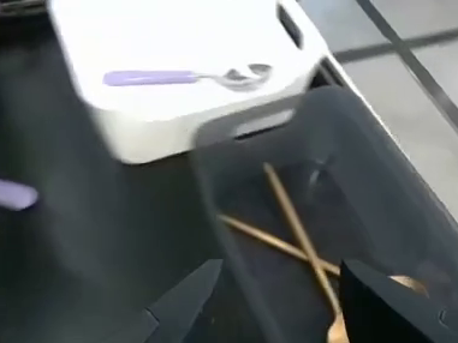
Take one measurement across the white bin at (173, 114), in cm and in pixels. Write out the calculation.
Physical size: about 19.0 cm
Opposite edges: (73, 81), (309, 81)
Size in the image = 309 - 73 = 236 px
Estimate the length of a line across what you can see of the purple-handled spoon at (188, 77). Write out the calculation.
Physical size: about 15.9 cm
Opposite edges: (103, 77), (268, 77)
Size in the image = 268 - 103 = 165 px
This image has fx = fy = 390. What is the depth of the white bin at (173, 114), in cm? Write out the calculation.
Depth = focal length * physical size / size in the image = 390 * 19.0 / 236 = 31.4 cm
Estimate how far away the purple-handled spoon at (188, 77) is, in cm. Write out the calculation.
Depth = focal length * physical size / size in the image = 390 * 15.9 / 165 = 37.6 cm
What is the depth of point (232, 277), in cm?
30.8
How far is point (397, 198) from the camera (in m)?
0.31
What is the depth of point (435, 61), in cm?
174.7
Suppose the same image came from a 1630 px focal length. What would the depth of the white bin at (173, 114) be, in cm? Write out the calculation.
Depth = focal length * physical size / size in the image = 1630 * 19.0 / 236 = 131.2 cm
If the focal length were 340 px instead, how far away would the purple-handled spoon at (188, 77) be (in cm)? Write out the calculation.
Depth = focal length * physical size / size in the image = 340 * 15.9 / 165 = 32.8 cm
